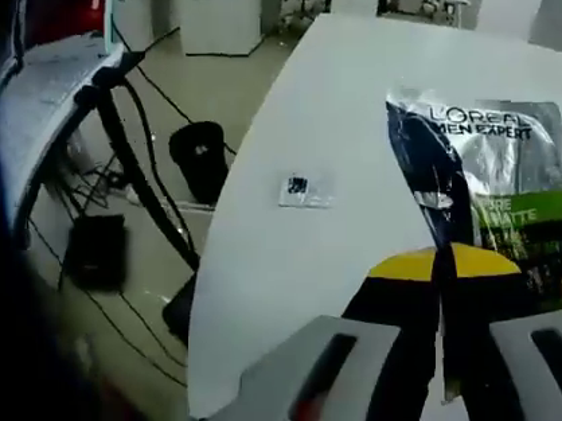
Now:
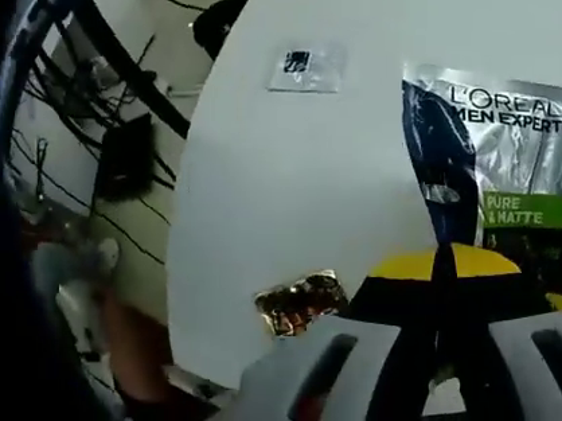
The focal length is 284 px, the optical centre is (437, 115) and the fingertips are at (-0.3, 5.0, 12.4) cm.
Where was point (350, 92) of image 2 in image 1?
[342, 207]
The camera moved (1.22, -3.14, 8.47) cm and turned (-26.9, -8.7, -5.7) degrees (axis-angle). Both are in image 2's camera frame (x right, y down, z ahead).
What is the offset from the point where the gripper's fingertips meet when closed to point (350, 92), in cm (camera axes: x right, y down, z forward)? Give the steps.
Same point in image 1: (342, 207)
Lens distortion: too large to triangulate
Depth by eye ≈ 22.3 cm
Right of the camera ≈ -7.1 cm
Down from the camera ≈ -1.9 cm
From the fingertips = (right, down, depth) - fingertips = (-7.1, -1.9, 22.3) - (-0.3, 5.0, 12.4) = (-6.8, -6.9, 9.9) cm
Between the fingers? no
